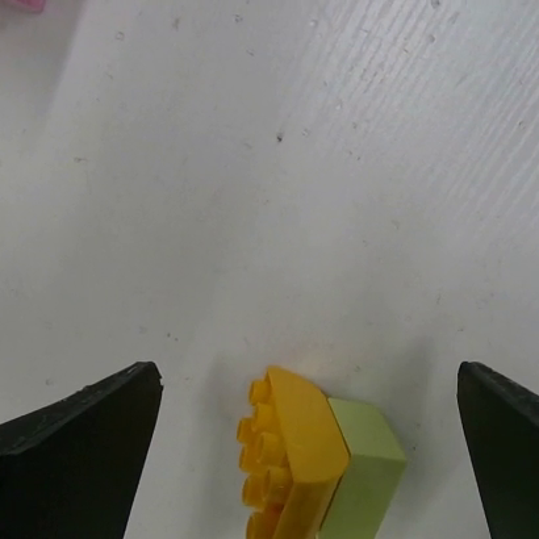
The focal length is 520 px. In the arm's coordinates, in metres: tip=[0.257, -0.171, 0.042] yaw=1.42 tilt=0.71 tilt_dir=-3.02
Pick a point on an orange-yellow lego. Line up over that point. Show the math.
Orange-yellow lego: at (296, 455)
Where the gripper would land: (327, 346)
Error right in the picture ≈ 0.002 m
Error up in the picture ≈ -0.018 m
Picture right, in the arm's axes = (cos(yaw), sin(yaw)) = (cos(1.42), sin(1.42)) = (0.150, 0.989)
Picture up, in the arm's axes = (-sin(yaw), cos(yaw)) = (-0.989, 0.150)
Move = error right * picture right + error up * picture up = 0.002 * (0.150, 0.989) + (-0.018) * (-0.989, 0.150) = (0.018, -0.001) m
Goal = tip + move = (0.257, -0.171) + (0.018, -0.001) = (0.275, -0.172) m
Length of the move = sqrt(0.018^2 + (-0.001)^2) = 0.018 m
Lined up before the move (within 0.02 m)? 0.018 < 0.02, so yes
